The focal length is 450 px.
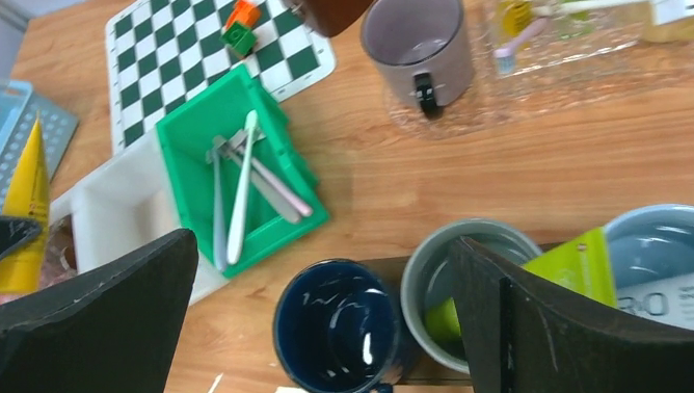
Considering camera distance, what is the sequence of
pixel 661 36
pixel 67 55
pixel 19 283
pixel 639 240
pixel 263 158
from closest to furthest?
pixel 639 240
pixel 19 283
pixel 661 36
pixel 263 158
pixel 67 55

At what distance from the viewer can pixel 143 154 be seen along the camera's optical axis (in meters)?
0.49

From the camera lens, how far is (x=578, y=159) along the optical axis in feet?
1.24

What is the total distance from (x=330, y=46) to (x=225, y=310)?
0.32 meters

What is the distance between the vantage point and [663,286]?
0.804 feet

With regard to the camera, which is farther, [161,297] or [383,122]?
[383,122]

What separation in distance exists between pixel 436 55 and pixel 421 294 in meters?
0.19

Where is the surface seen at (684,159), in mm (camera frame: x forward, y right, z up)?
(348, 262, 29)

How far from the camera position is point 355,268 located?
0.30 metres

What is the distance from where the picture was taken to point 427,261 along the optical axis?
11.77 inches

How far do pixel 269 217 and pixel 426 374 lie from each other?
8.43 inches

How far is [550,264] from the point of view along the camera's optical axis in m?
0.24

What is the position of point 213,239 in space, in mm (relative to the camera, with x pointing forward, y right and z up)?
(417, -126, -40)

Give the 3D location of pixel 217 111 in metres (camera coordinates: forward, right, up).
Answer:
(0.480, -0.141, 0.092)

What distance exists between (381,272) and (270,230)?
0.11 meters

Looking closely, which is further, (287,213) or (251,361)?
(251,361)

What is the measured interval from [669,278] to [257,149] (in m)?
0.39

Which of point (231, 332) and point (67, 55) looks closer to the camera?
point (231, 332)

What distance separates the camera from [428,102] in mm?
362

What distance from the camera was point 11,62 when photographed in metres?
0.84

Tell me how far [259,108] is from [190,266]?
12.06 inches

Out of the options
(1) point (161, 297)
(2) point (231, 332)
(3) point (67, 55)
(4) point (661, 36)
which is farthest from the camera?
(3) point (67, 55)

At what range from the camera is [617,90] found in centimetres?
38.2
